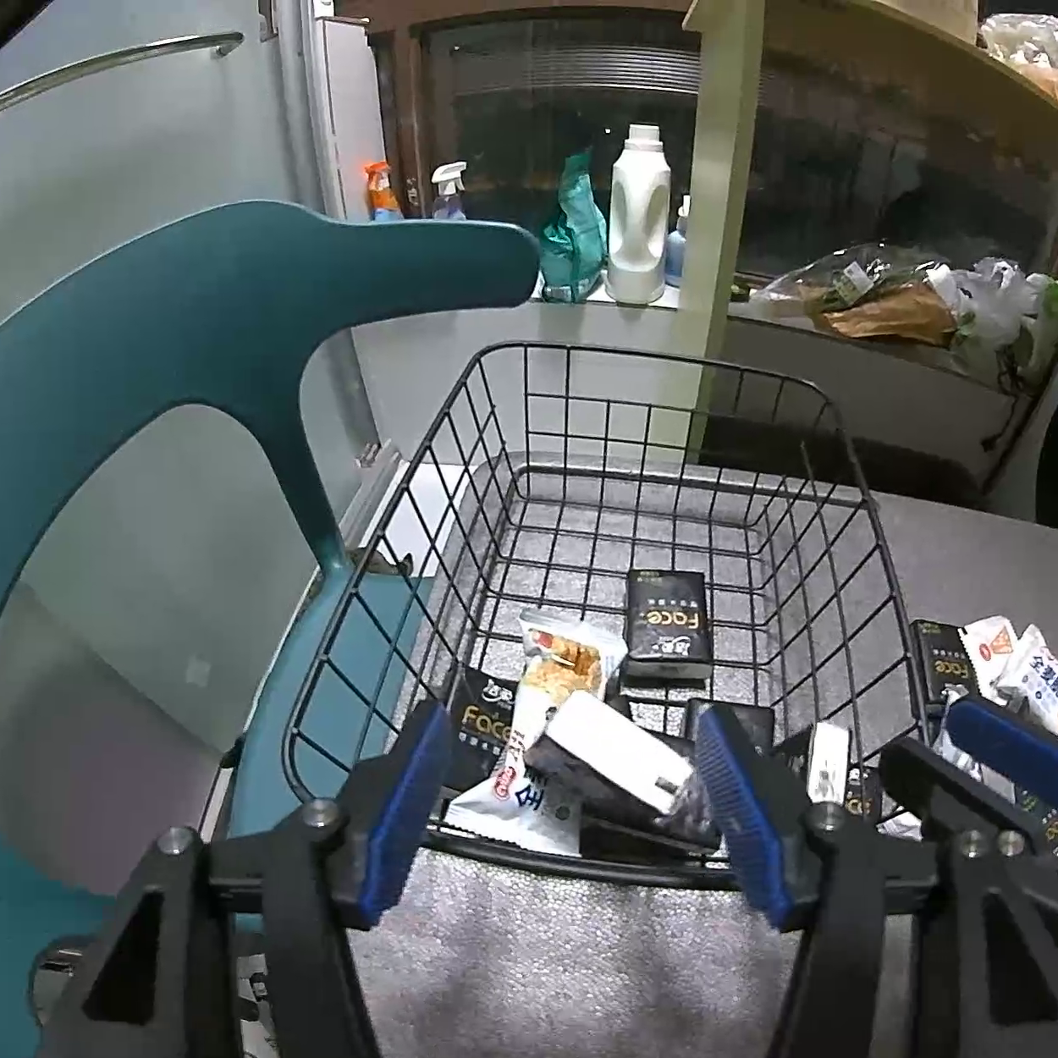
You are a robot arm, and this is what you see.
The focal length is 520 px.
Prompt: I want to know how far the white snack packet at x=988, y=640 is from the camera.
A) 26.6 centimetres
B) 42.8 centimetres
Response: A

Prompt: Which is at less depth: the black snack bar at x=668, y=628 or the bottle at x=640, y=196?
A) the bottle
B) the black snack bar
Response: B

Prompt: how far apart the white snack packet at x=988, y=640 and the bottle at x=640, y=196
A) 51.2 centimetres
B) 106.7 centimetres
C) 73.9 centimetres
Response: C

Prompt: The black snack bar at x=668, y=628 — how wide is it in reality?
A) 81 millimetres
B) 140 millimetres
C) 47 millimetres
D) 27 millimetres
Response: C

